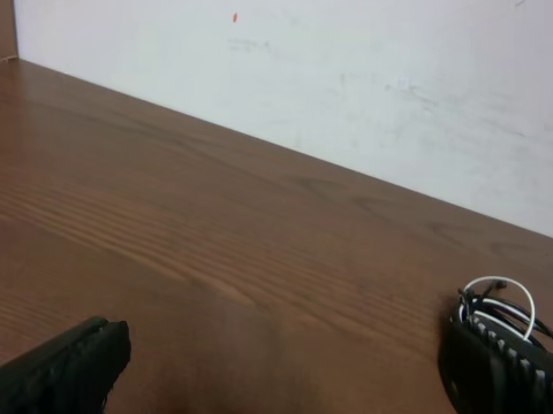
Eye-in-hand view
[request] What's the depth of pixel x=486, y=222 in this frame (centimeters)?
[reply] 58.6
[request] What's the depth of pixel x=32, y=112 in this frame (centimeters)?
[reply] 49.9
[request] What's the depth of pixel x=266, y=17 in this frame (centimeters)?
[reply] 53.0
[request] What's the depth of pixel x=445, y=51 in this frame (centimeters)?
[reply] 50.4
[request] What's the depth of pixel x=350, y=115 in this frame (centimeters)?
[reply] 57.4
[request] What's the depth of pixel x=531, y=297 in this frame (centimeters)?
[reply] 43.0
